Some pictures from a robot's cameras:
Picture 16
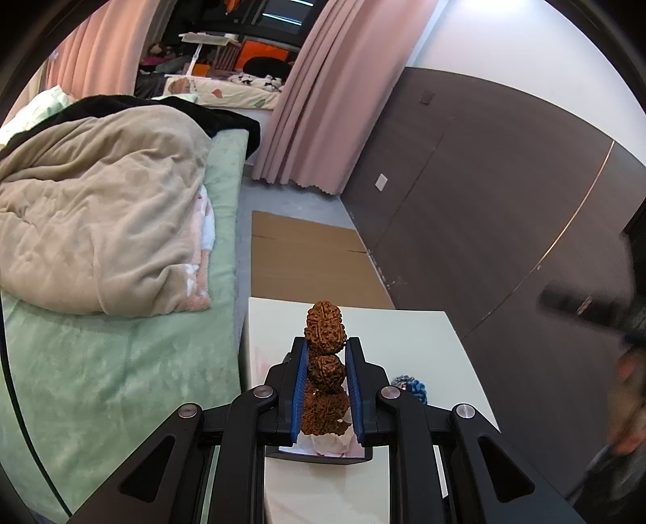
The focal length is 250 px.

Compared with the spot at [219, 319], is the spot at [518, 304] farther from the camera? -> Yes.
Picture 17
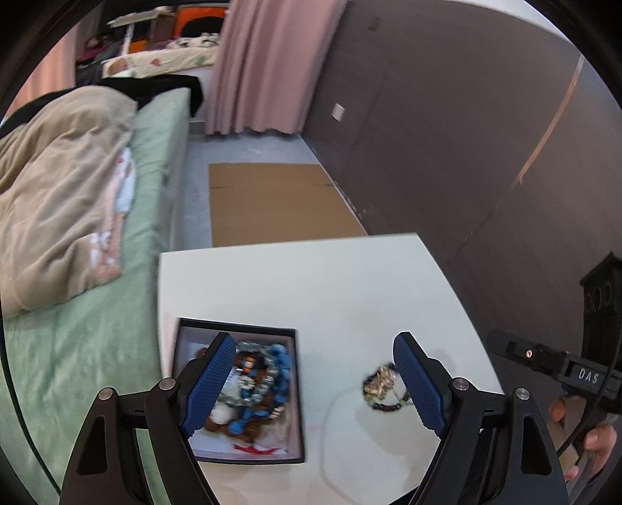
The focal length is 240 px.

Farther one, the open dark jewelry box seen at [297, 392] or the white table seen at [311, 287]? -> The white table.
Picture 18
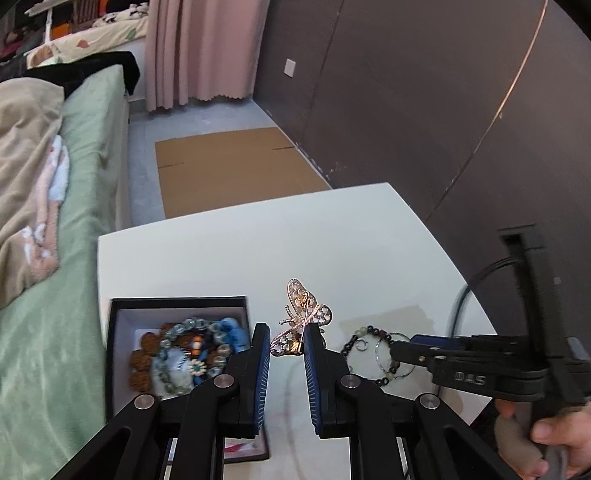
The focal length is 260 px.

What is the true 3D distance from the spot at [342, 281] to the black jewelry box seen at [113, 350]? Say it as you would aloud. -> Twenty-three centimetres.
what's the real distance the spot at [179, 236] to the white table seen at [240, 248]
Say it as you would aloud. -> Seven centimetres.
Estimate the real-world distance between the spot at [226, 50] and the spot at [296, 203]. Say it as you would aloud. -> One hundred forty-three centimetres.
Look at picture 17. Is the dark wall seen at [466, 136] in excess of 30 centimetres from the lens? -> Yes.
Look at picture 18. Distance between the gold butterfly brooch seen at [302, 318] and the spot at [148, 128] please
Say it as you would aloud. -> One hundred fifty-one centimetres.
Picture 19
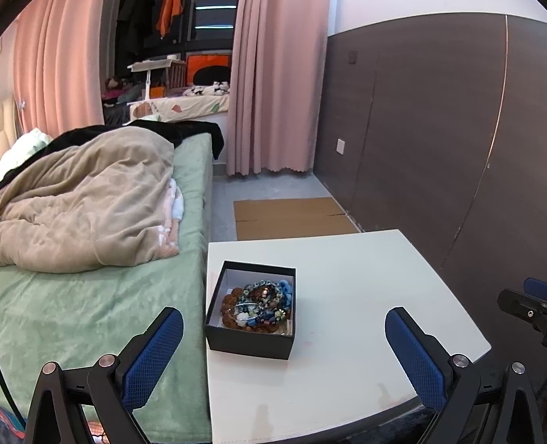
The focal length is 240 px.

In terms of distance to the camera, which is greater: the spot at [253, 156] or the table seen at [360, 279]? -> The spot at [253, 156].
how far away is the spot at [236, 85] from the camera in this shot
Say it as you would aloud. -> One hundred forty-three centimetres.
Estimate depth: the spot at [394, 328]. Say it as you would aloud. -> Nine centimetres.
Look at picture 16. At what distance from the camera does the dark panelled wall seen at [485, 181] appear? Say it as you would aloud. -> Seventy-seven centimetres.
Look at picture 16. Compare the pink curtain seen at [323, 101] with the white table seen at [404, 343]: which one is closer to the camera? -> The white table.
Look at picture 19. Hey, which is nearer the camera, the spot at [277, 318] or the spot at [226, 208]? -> The spot at [277, 318].
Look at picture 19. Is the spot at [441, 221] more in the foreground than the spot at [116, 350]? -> No.
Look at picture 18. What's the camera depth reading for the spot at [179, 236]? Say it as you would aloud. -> Twenty-seven centimetres.
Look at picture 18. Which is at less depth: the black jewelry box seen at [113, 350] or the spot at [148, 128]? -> The black jewelry box seen at [113, 350].
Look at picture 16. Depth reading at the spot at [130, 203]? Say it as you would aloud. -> Thirty-one centimetres.
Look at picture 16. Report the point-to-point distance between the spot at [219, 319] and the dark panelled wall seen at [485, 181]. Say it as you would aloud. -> One hundred centimetres.
